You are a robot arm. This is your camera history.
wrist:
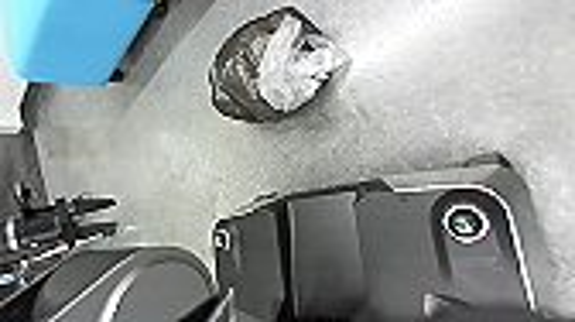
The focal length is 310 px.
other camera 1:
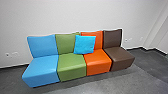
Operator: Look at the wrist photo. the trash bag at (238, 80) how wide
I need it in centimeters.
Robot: About 24.9 centimeters.
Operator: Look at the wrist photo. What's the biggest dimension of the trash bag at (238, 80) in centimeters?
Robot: About 35.4 centimeters.
